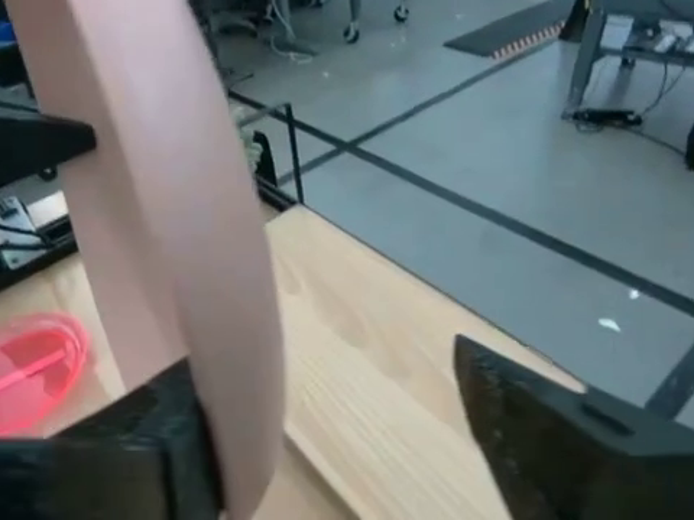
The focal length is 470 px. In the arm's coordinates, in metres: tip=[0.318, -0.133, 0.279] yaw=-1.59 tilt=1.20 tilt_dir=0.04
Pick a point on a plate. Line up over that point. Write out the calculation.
Plate: pixel (175, 217)
Where the gripper would land: below the picture
Error right in the picture ≈ -0.023 m
Error up in the picture ≈ -0.009 m (as if seen from straight overhead; perspective puts the point's pixel above the landing spot)
Picture right, in the arm's axes = (cos(yaw), sin(yaw)) = (cos(-1.59), sin(-1.59)) = (-0.019, -1.000)
Picture up, in the arm's axes = (-sin(yaw), cos(yaw)) = (1.000, -0.019)
Move = error right · picture right + error up · picture up = -0.023 · (-0.019, -1.000) + (-0.009) · (1.000, -0.019) = (-0.009, 0.023) m
Target = tip + move = (0.318, -0.133) + (-0.009, 0.023) = (0.309, -0.110) m
Distance to move = √((-0.009)² + 0.023²) = 0.025 m
Lined up to begin with (within 0.02 m)? 0.025 ≥ 0.02, so no
